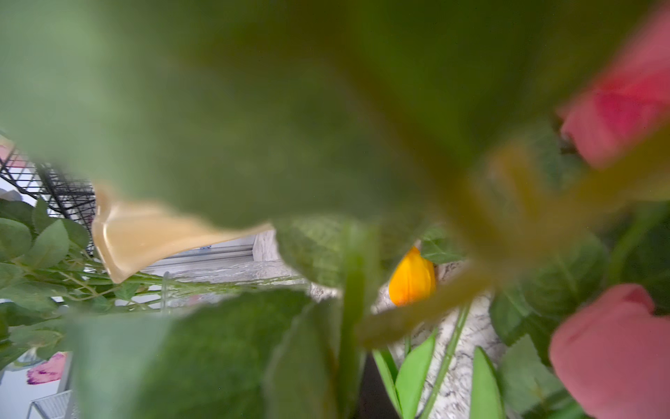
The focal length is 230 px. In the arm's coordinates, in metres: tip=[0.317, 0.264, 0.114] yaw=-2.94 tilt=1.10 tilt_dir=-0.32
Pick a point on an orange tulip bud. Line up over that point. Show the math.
Orange tulip bud: pixel (413, 278)
Going straight down, the gripper lands at: (485, 293)
Gap right in the image ≈ -0.036 m
Gap up in the image ≈ 0.004 m
Image right, in the arm's axes = (cos(yaw), sin(yaw)) = (cos(-2.94), sin(-2.94)) = (-0.980, -0.200)
Image up, in the arm's axes = (-sin(yaw), cos(yaw)) = (0.200, -0.980)
Move = gap right × image right + gap up × image up = -0.036 × (-0.980, -0.200) + 0.004 × (0.200, -0.980) = (0.036, 0.003) m
Target = tip + move = (0.317, 0.264) + (0.036, 0.003) = (0.353, 0.267) m
Distance to move = √(0.036² + 0.003²) = 0.036 m
Lined up before moving (within 0.02 m)? 0.036 ≥ 0.02, so no
